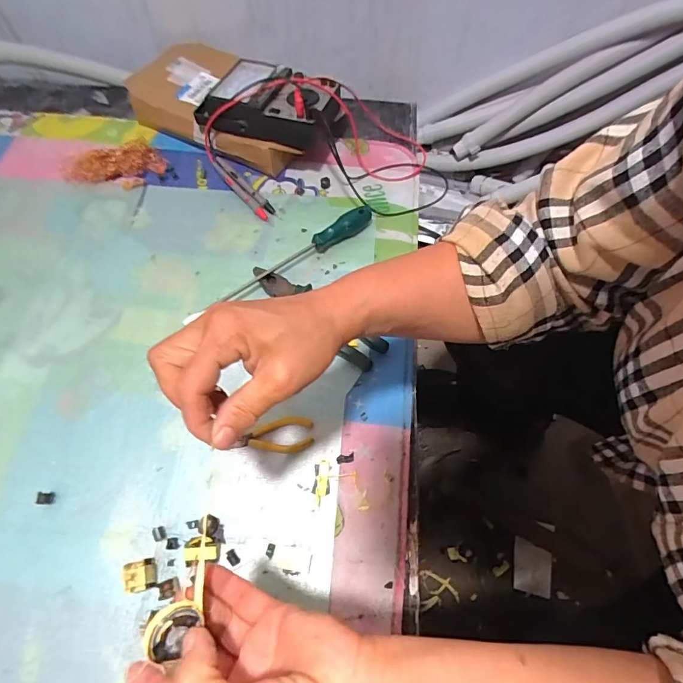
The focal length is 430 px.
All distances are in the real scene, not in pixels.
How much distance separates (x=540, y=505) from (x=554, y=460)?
8.2 centimetres

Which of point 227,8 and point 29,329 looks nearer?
point 29,329

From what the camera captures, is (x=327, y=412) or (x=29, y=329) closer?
(x=327, y=412)

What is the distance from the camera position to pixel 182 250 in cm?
57.9

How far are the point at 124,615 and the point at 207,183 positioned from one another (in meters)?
0.549

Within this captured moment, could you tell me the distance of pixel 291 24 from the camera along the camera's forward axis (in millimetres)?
726

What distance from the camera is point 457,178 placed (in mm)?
871

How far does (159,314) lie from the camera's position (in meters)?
0.549

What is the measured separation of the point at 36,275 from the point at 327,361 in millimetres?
503

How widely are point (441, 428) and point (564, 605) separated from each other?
314mm

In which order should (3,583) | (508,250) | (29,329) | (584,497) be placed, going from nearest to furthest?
1. (508,250)
2. (3,583)
3. (29,329)
4. (584,497)

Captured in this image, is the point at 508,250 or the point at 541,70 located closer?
the point at 508,250

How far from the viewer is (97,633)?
394mm

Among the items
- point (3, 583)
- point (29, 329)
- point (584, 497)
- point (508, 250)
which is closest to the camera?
point (508, 250)

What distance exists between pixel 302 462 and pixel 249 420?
0.212 meters

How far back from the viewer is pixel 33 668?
0.384 m

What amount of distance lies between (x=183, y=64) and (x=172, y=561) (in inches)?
27.89

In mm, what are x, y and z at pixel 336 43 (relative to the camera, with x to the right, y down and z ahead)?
(-9, -517, 749)

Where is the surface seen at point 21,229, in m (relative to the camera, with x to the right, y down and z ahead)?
(-0.445, -0.155, 0.589)

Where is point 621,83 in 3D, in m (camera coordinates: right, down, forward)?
(0.460, -0.423, 0.717)

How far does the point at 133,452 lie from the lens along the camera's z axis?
461 mm

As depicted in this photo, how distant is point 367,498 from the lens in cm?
44.0

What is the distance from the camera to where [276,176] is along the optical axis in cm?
64.9
